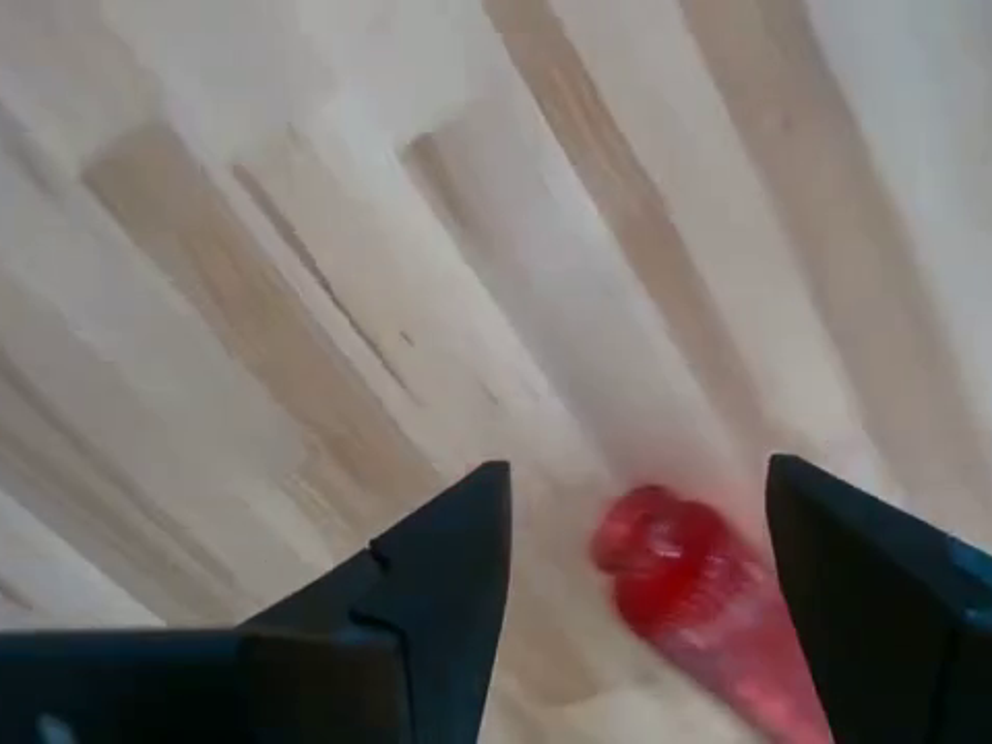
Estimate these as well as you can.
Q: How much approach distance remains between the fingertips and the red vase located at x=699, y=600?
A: 0.088 meters ahead.
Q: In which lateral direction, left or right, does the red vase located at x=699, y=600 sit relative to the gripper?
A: From what I can see, right.
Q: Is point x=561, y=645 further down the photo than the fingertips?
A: Yes.
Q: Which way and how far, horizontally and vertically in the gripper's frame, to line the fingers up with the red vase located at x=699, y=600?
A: Go 0.030 meters to the right and 0.095 meters down.
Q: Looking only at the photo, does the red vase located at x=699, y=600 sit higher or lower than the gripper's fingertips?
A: In the photo, the red vase located at x=699, y=600 appears lower than the gripper's fingertips.
